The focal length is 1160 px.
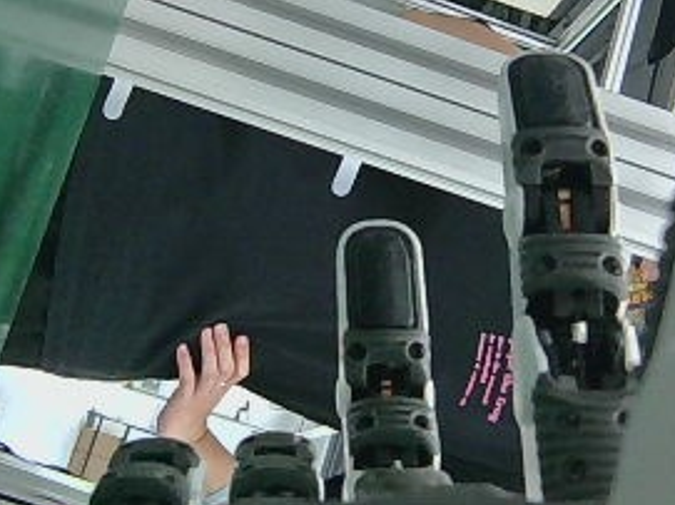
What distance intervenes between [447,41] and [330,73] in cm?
5.5

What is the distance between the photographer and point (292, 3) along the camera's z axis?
1.642ft

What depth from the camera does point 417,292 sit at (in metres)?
0.256

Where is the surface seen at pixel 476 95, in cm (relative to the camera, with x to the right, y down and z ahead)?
(6.1, -6.9, 50.6)

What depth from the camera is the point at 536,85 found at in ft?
0.674

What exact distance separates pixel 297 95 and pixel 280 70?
0.043ft

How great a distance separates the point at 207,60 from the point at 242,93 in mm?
20

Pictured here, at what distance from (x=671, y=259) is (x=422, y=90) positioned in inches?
16.58

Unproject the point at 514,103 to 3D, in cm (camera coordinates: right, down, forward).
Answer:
(3.2, -2.7, 20.6)

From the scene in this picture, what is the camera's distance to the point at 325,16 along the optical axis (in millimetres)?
502

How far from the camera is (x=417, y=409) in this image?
9.18 inches

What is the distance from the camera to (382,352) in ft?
0.788

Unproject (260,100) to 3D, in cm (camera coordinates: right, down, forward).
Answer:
(-3.3, -6.6, 49.7)

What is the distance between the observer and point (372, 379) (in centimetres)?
23.9

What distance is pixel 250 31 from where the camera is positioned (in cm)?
49.6

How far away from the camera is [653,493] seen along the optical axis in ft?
0.265
